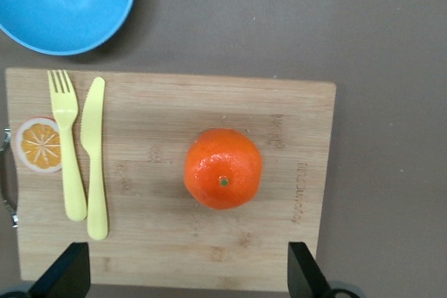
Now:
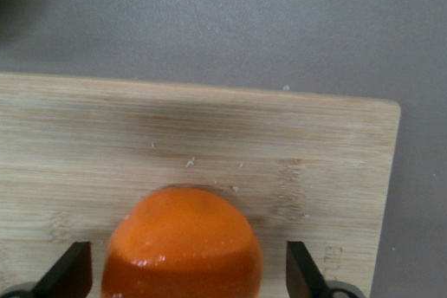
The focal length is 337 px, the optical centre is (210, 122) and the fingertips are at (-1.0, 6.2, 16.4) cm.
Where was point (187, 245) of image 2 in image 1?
[227, 150]
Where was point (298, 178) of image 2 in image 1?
[281, 124]
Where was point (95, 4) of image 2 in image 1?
[171, 34]
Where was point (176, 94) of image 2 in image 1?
[216, 81]
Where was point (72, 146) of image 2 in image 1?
[162, 110]
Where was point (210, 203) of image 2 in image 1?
[235, 134]
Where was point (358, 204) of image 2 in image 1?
[314, 138]
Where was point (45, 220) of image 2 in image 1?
[147, 150]
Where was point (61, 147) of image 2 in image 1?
[156, 110]
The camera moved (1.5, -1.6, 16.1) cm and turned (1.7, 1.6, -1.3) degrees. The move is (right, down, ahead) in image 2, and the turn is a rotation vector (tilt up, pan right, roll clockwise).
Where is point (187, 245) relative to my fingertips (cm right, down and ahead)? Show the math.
In image 1: (227, 150)
Lens distortion: small
With the camera's turn undone = (227, 150) rotated by (-1.7, -1.6, 1.3) degrees = (217, 160)
Parallax in y = 160 − 245 = -85 px
Pixels from centre = 160 − 122 = 38 px
Depth = (focal length × move down − pixels from centre × move ahead) / parallax = (337 × (-1.6) − 38 × 16.1) / (-85) = (-539.2 − 611.8) / (-85) = -1151 / (-85) = 13.5 cm
Right of the camera = (x − centre x) × depth / focal length = (187 − 210) × 13.5 / 337 = -0.9 cm
Down from the camera = (y − centre y) × depth / focal length = (245 − 122) × 13.5 / 337 = 4.9 cm
From the fingertips = (right, down, depth) − fingertips = (-0.9, 4.9, 13.5) − (-1.0, 6.2, 16.4) = (0.1, -1.3, -2.9) cm
Between the fingers? maybe
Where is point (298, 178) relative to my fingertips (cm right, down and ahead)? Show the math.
In image 1: (281, 124)
Lens distortion: small
With the camera's turn undone = (281, 124) rotated by (-1.7, -1.6, 1.3) degrees = (271, 135)
Parallax in y = 135 − 178 = -43 px
Pixels from centre = 135 − 122 = 13 px
Depth = (focal length × move down − pixels from centre × move ahead) / parallax = (337 × (-1.6) − 13 × 16.1) / (-43) = (-539.2 − 209.3) / (-43) = -748.5 / (-43) = 17.4 cm
Right of the camera = (x − centre x) × depth / focal length = (298 − 210) × 17.4 / 337 = 4.5 cm
Down from the camera = (y − centre y) × depth / focal length = (178 − 122) × 17.4 / 337 = 2.9 cm
From the fingertips = (right, down, depth) − fingertips = (4.5, 2.9, 17.4) − (-1.0, 6.2, 16.4) = (5.5, -3.3, 1.0) cm
Between the fingers? no
